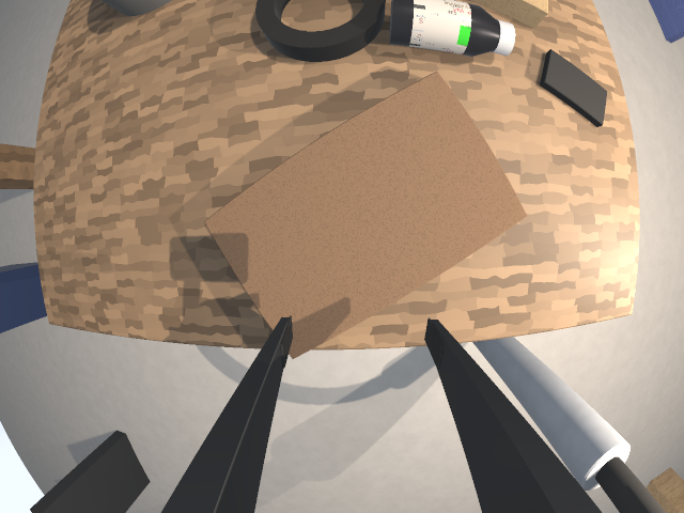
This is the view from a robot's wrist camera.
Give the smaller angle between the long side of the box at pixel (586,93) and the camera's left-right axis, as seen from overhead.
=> 23°.
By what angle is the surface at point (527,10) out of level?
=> 89°.
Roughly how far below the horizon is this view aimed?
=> 81°.
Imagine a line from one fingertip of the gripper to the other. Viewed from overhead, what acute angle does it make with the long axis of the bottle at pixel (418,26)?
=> 3°.
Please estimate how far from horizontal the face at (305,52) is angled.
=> 89°.
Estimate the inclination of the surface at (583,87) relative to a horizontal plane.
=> 0°.
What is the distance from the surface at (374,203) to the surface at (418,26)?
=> 13.8 cm.
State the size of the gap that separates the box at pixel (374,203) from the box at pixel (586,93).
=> 9.3 cm.
